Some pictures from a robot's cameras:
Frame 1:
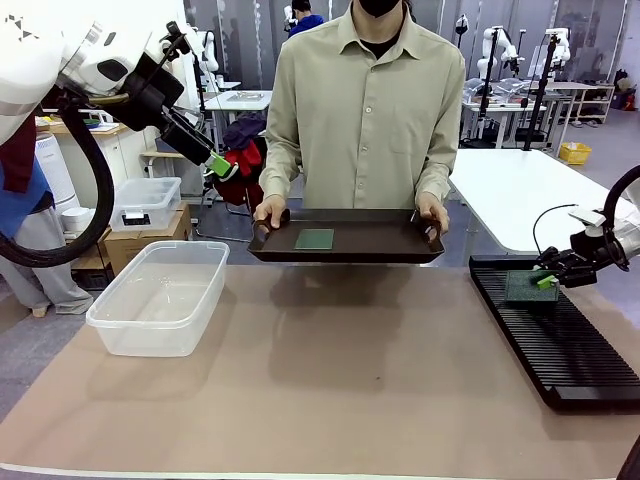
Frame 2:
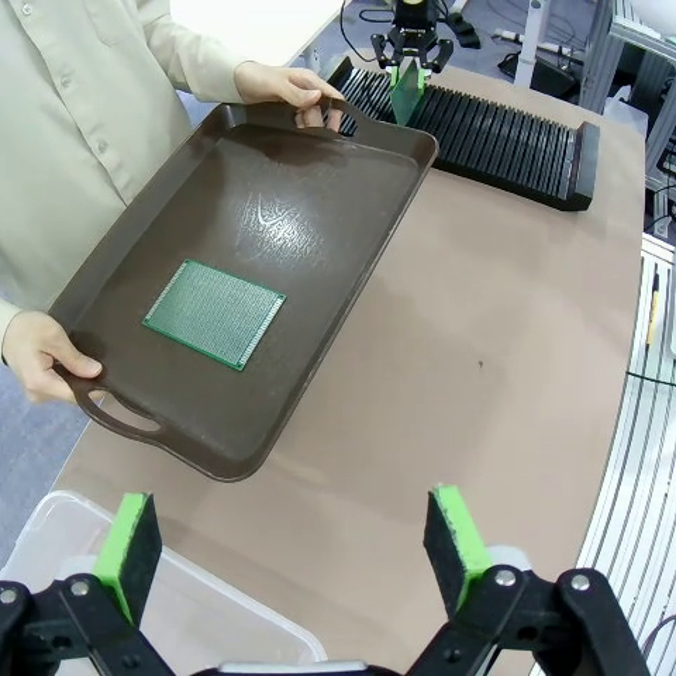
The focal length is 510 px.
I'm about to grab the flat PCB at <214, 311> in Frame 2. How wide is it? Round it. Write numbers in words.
eight centimetres
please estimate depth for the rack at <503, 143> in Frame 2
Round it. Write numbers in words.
seventy centimetres
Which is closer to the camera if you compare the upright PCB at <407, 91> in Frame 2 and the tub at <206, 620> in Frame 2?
the tub
